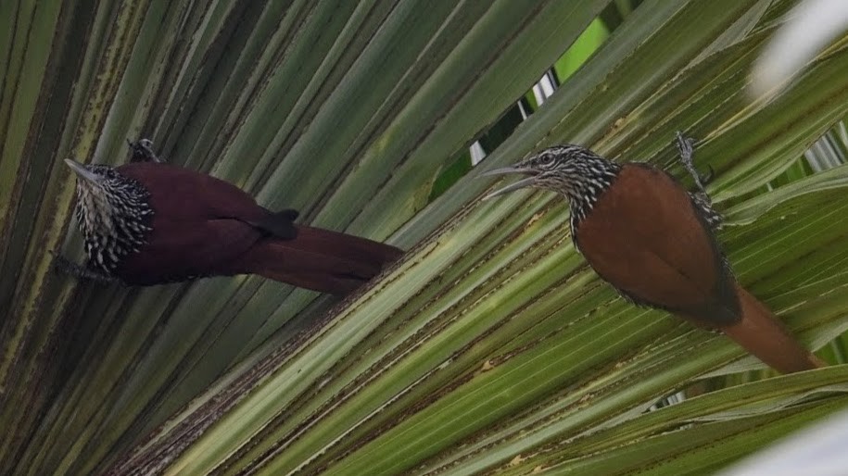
foreground pick, the point at (427, 262) vs the point at (322, 117) = the point at (427, 262)
line length the point at (790, 238) to the bird at (204, 231) = 31.9 centimeters
sensor-to-bird at (204, 231) distance = 76.9 centimeters
line length the point at (403, 203) to the point at (322, 117) = 6.6 centimeters
lens-to-point at (790, 238) distance = 59.2 centimeters
